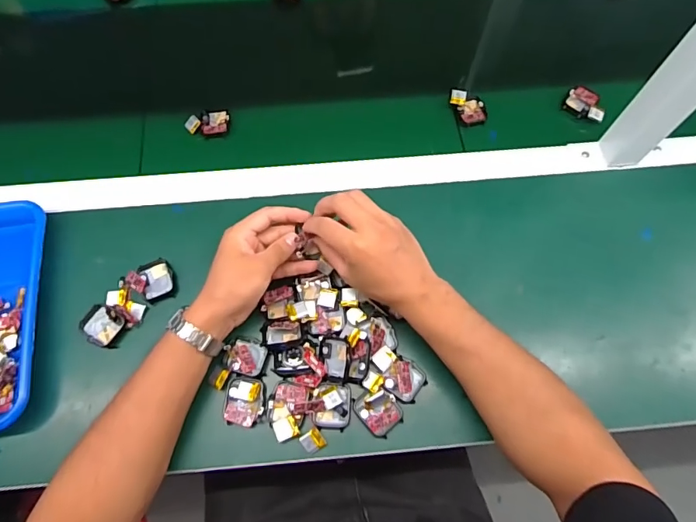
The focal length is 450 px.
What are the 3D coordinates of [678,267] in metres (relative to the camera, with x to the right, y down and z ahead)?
(0.373, 0.007, 0.506)

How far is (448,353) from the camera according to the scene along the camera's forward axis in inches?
16.31

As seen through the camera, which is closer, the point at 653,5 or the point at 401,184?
the point at 401,184

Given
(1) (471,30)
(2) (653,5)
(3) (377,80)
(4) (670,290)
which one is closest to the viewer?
(4) (670,290)

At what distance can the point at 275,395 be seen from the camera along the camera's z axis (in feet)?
1.468

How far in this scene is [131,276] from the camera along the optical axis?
1.605ft

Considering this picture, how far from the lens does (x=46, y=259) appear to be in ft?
1.601

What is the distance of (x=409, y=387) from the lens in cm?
45.0

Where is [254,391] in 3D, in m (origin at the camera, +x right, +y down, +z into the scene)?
(-0.093, 0.130, 0.448)

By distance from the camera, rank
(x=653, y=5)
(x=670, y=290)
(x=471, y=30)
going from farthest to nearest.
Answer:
1. (x=471, y=30)
2. (x=653, y=5)
3. (x=670, y=290)

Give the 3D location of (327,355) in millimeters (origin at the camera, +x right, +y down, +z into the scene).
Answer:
(-21, 97, 462)

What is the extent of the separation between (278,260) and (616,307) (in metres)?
0.366

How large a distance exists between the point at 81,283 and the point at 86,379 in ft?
0.347

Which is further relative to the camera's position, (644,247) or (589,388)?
(644,247)

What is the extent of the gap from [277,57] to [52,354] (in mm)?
828

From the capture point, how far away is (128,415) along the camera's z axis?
1.278 ft

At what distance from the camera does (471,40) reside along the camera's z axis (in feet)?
3.337

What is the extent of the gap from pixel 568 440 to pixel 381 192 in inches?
12.87

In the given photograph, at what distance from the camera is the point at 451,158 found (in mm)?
562

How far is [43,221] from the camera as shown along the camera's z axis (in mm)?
497

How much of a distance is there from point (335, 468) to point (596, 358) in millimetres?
363

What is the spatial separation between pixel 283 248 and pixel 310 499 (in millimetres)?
363

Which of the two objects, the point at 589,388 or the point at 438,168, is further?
the point at 438,168
